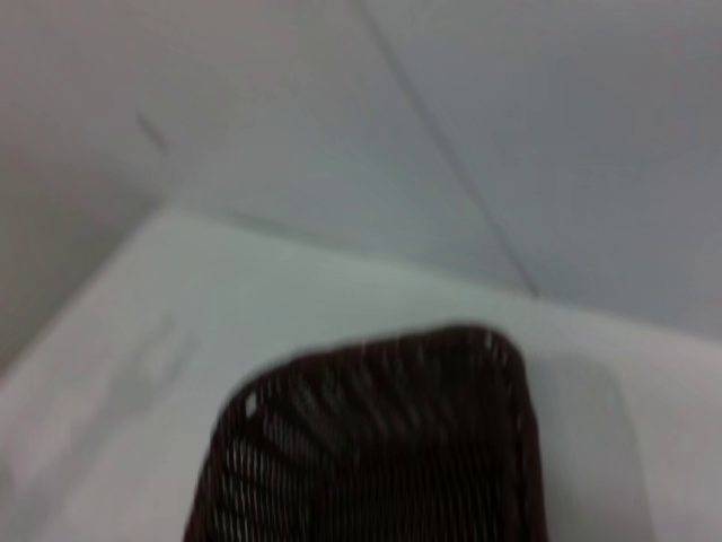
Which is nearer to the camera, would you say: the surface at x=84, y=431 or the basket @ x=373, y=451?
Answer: the basket @ x=373, y=451
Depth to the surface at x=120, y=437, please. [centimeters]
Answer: about 67.4 cm
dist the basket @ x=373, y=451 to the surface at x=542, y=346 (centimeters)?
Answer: about 15.1 cm
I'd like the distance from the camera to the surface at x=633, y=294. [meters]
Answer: about 0.477 m
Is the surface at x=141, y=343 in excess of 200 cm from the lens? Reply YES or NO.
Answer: NO
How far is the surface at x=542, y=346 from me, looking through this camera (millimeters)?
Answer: about 521 mm
